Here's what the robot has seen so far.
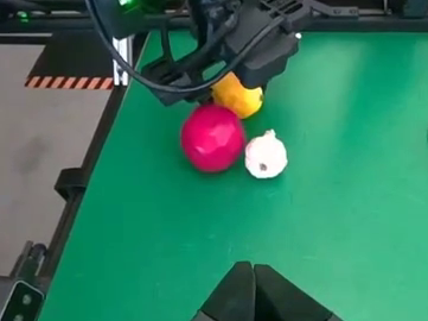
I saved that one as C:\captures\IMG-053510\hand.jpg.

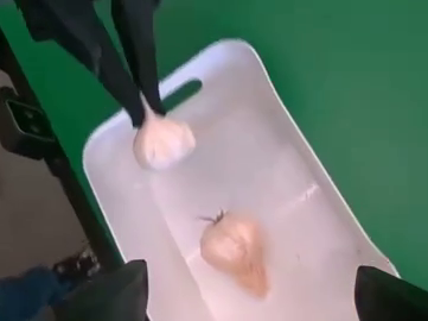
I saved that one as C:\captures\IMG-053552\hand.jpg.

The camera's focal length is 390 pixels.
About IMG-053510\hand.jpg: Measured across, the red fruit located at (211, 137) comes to 6.4cm.
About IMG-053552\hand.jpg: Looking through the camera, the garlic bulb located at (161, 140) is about 20.1cm away.
